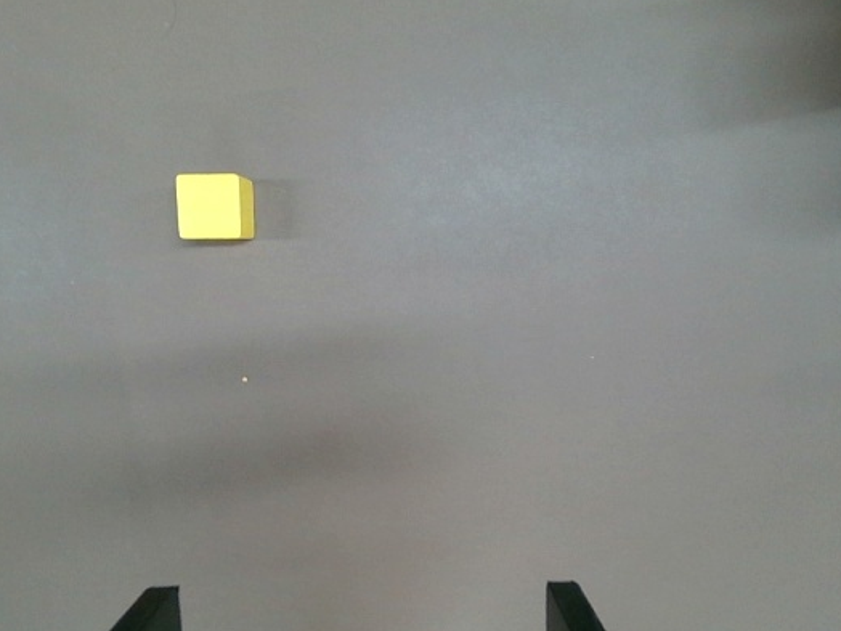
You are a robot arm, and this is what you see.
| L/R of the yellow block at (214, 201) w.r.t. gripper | left |
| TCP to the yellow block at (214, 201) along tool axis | 34.0 cm |
